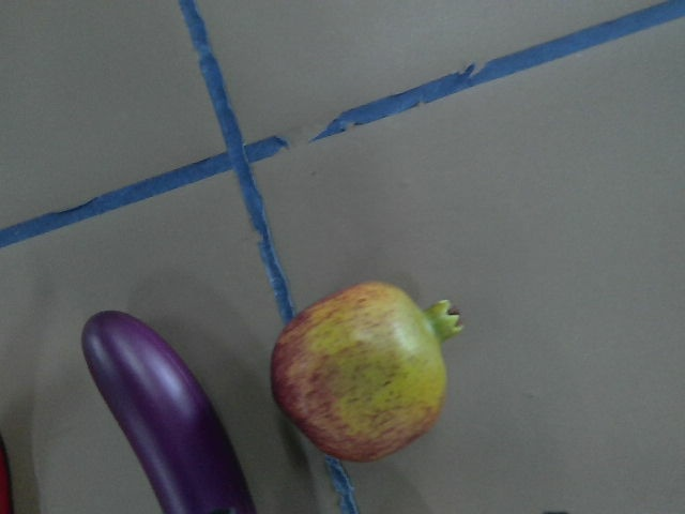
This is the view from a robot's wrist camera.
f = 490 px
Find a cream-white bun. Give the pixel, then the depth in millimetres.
I can't tell, because I don't see any cream-white bun.
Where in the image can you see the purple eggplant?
162,419
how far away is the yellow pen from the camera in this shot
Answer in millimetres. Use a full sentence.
I don't see a yellow pen.
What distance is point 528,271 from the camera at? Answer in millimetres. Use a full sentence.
The camera's distance to point 528,271 comes out to 255 mm.
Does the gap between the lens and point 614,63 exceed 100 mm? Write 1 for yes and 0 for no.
1
